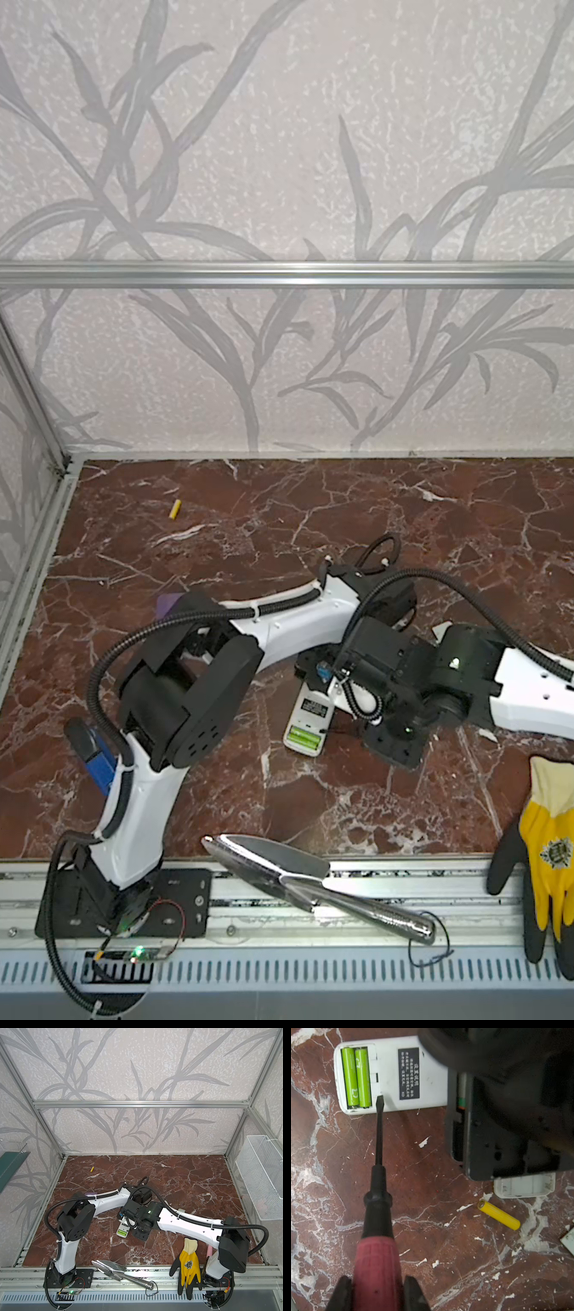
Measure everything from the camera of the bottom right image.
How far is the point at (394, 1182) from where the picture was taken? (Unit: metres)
0.215

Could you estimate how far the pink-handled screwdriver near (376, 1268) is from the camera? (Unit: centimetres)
8.3

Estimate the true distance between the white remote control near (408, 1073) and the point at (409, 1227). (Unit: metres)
0.137

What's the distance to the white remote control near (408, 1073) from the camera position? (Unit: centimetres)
18.3

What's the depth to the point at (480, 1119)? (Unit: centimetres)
11.6

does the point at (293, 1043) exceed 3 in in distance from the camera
Yes.

